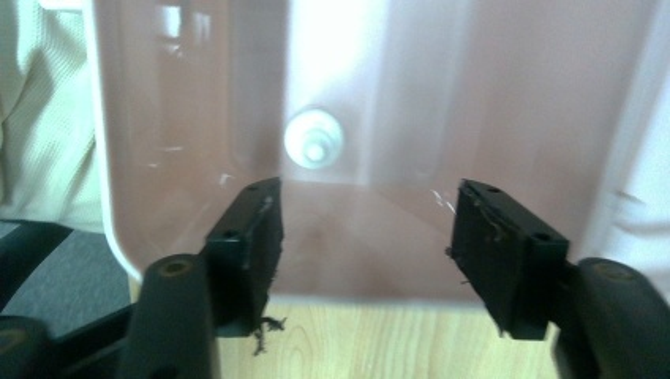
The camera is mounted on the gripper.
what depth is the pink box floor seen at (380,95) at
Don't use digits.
Eight inches.

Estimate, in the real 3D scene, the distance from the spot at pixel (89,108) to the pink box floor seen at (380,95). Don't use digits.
Eight inches.

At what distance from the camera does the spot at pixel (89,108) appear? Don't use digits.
Nine inches.

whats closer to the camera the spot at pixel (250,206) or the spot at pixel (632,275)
The spot at pixel (632,275).

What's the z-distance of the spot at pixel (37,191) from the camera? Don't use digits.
Ten inches.

